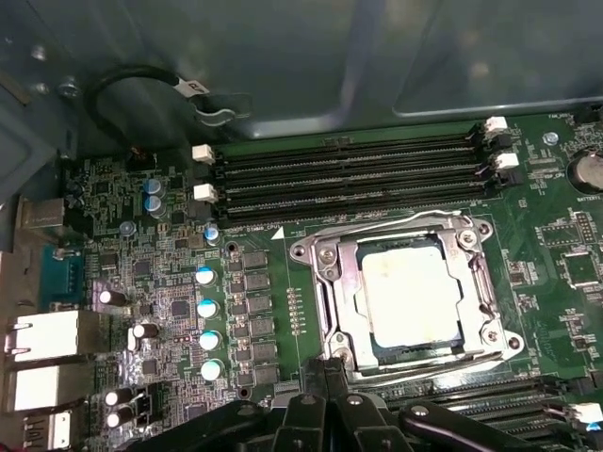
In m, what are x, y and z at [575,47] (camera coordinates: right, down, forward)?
(0.121, -0.080, 0.162)

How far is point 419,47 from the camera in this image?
0.494 feet

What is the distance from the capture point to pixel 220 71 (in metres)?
0.15

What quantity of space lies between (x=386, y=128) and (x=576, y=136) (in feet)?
0.35

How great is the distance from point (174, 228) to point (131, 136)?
0.05m

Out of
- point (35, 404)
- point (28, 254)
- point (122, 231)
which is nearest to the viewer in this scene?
point (35, 404)

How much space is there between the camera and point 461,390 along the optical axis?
0.542 ft

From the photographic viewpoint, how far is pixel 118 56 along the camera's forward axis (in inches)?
5.30

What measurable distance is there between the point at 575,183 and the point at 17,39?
0.821 ft

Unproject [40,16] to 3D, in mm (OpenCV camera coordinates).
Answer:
(-80, -66, 114)

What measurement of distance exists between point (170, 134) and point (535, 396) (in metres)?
0.21

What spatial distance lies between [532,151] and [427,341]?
12.3 centimetres

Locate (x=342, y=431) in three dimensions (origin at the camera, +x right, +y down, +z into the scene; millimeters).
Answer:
(11, 54, 99)

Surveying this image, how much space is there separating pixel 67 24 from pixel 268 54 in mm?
68

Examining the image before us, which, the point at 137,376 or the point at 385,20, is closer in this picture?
the point at 385,20

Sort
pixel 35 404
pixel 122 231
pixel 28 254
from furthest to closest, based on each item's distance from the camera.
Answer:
pixel 122 231 → pixel 28 254 → pixel 35 404

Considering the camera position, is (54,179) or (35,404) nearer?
(35,404)

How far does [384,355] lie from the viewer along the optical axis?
167mm

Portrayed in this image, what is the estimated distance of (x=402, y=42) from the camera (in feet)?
0.48

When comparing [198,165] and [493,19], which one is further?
[198,165]

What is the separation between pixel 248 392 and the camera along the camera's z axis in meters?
0.16

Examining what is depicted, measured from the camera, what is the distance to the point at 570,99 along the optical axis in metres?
0.20

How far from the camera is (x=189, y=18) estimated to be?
0.13 meters
